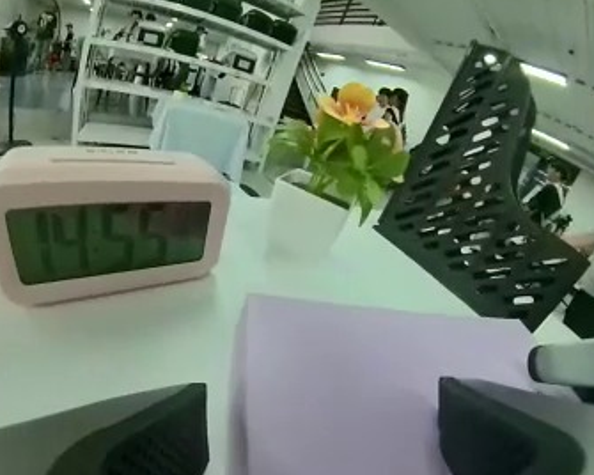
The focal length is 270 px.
which is deeper the spot at column 421, row 240 or the spot at column 178, row 126
A: the spot at column 178, row 126
B: the spot at column 421, row 240
Answer: A
I need to know: is the spot at column 109, row 133 over 4.1 m from the camera?
A: Yes
B: No
Answer: B
What's the camera's distance to the spot at column 160, row 140?
A: 0.83 m
B: 1.76 m
Answer: B
